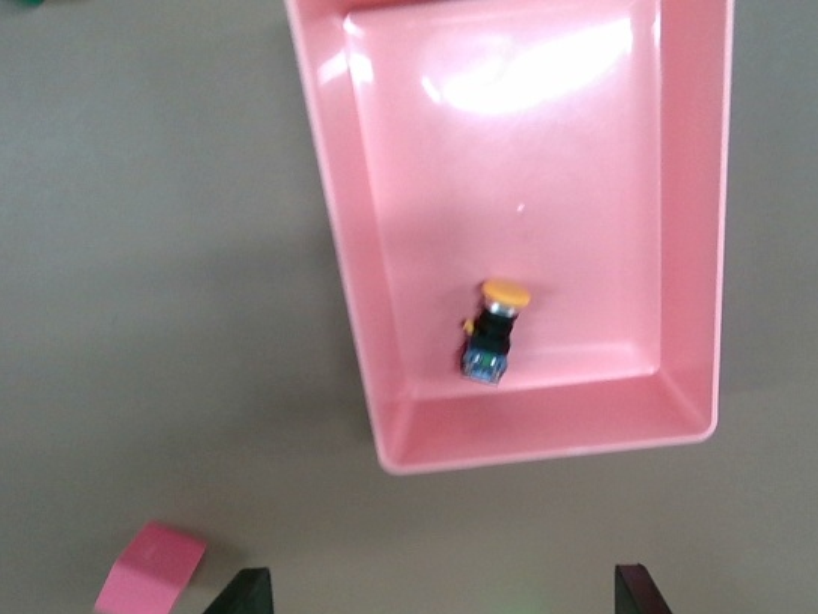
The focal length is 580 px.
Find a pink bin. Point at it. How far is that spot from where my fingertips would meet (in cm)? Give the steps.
Where the fingertips would meet: at (444, 575), depth ≈ 16.4 cm
Pink bin: at (534, 143), depth ≈ 43.1 cm
Forward = object depth − fingertip depth = 43.1 − 16.4 = 26.7 cm
Right of the fingertips ≈ 4.9 cm
Down from the fingertips ≈ -22.3 cm
Straight-line distance = √(forward² + right² + down²) = √(26.7² + 4.9² + (-22.3)²) = 35.1 cm
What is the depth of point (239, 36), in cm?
40.2
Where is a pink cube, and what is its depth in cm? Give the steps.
Position in the image: (151, 575)
Edge pixels: (117, 560), (180, 592)
Apparent size = √((180 − 117)² + (592 − 560)²) = 71 px
Real size ≈ 6.1 cm
Distance from the camera = focal length × real size / apparent size = 580 × 6.1 / 71 = 49.8 cm
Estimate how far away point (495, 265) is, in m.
0.468
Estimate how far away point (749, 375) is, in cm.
50.7
